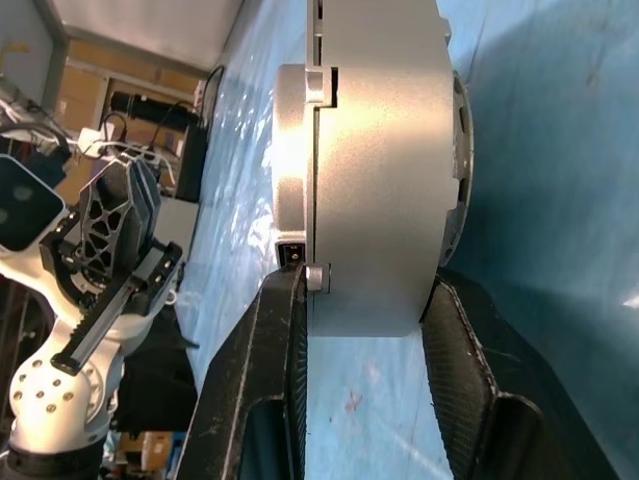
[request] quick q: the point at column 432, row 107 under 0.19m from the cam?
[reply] yes
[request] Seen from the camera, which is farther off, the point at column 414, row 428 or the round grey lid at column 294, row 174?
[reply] point at column 414, row 428
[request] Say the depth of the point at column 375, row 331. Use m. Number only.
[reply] 0.096
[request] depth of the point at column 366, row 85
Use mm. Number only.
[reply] 78
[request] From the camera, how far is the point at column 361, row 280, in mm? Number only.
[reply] 83
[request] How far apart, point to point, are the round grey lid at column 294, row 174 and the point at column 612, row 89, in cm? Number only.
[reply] 7.1
